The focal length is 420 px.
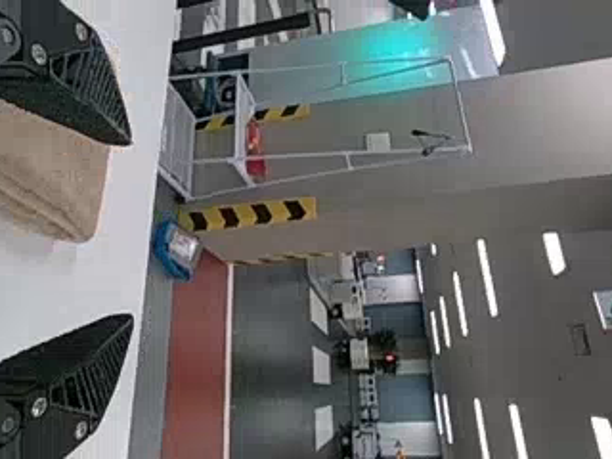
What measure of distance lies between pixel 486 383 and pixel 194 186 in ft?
21.305

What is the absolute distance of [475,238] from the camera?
2733 millimetres

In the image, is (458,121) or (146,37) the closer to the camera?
(146,37)

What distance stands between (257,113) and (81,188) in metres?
2.278

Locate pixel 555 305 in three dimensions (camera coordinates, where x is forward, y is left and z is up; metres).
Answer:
(3.977, -2.335, -0.708)

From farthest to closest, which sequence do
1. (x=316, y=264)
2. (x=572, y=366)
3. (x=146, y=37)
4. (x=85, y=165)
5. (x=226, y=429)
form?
(x=316, y=264) > (x=572, y=366) > (x=226, y=429) > (x=146, y=37) > (x=85, y=165)

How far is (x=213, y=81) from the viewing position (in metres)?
2.644

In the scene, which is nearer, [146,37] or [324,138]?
[146,37]

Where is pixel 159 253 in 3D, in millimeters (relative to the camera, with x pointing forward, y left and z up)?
(2092, 750, -122)

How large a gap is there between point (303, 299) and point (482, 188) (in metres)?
4.352

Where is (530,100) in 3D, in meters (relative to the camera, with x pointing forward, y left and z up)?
(2.203, -1.169, 0.674)

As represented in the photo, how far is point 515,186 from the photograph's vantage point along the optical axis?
207.1 cm

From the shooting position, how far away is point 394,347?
12461 mm

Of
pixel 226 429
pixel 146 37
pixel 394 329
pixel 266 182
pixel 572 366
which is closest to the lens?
pixel 146 37

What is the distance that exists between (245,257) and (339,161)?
101.4 centimetres

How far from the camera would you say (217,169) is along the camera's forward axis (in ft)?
7.837

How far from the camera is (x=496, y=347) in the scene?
20.201 ft

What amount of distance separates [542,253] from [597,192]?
2249 millimetres

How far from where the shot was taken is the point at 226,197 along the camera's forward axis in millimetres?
2340

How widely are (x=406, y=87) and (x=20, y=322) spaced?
2.407 m

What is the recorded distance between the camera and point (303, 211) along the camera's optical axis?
7.424ft

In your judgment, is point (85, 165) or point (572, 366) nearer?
point (85, 165)

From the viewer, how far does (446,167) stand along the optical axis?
7.099 feet
